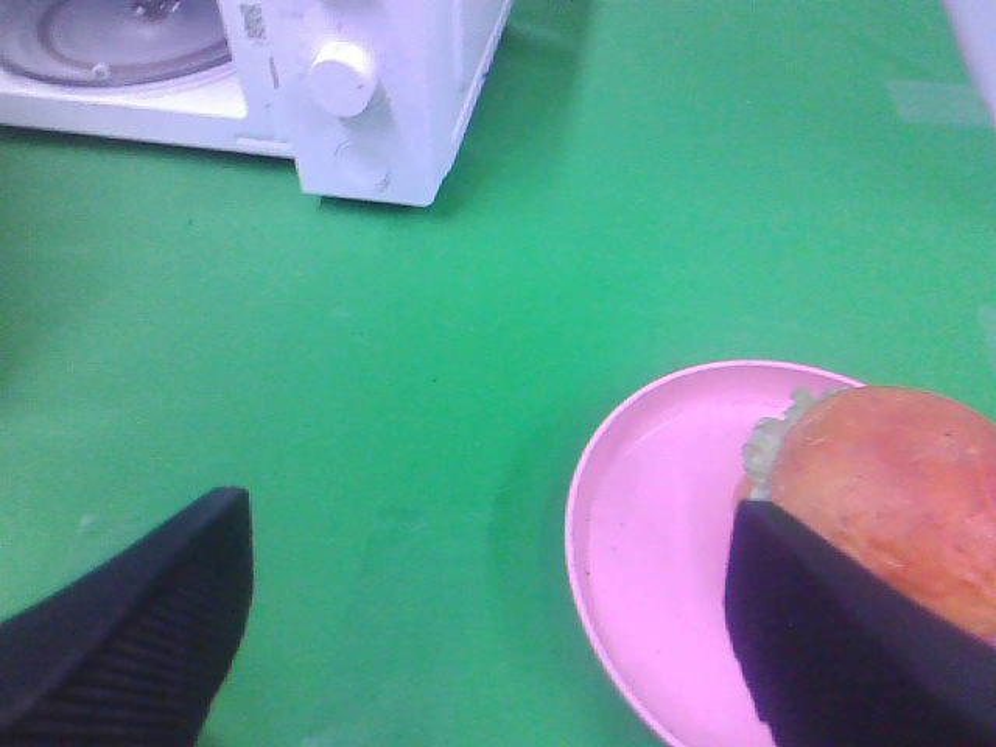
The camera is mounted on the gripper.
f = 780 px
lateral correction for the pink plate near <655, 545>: right
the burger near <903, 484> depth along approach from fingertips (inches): 5.6
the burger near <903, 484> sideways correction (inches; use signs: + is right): 5.9
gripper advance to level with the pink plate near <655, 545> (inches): 8.2
